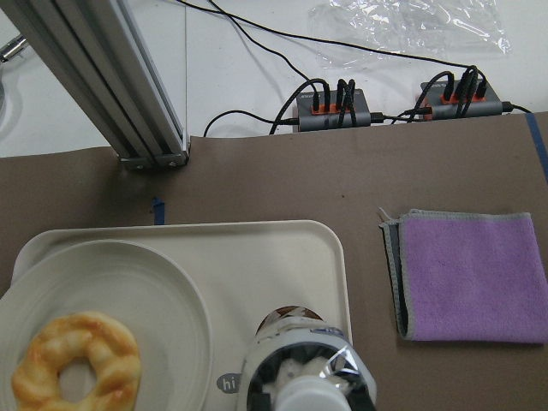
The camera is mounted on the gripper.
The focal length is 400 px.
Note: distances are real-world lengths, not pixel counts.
How far from the spot at (154,287) is the spot at (238,296)? Use a full sentence.
=> Measured point to point, the spot at (238,296) and the spot at (154,287) are 7.7 cm apart.
The spot at (49,41) further away than the spot at (217,223)? Reply YES or NO.
=> NO
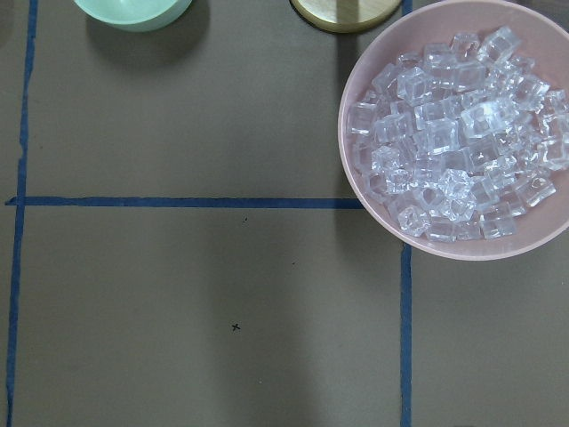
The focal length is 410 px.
How far from the spot at (150,286) is the spot at (420,286)? Use a full sentence.
=> Measured point to point, the spot at (420,286) and the spot at (150,286) are 27.1 cm apart.
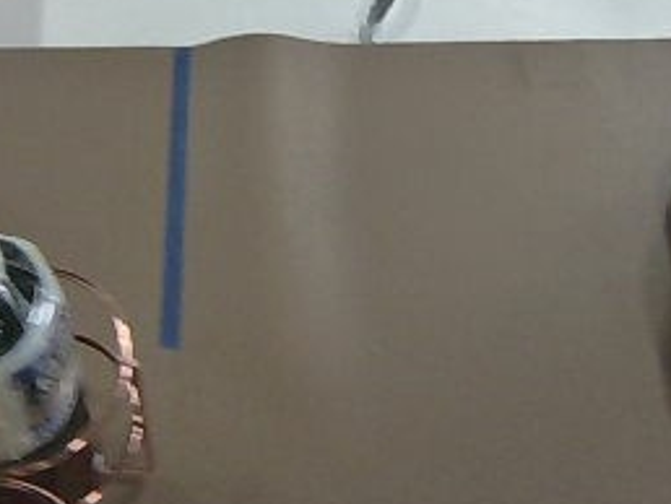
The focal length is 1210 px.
How far from the spot at (477,458) is the spot at (479,289)? Use a full sentence.
=> Measured point to point, the spot at (479,289) and the spot at (477,458) are 8.9 cm apart.
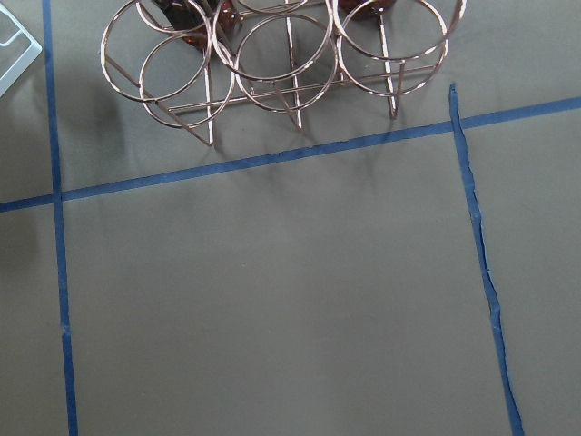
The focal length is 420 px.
How far from the spot at (206,187) is the spot at (67,298)? Use a full sentence.
=> Measured point to point, the spot at (67,298) and the spot at (206,187) are 18.0 cm apart.
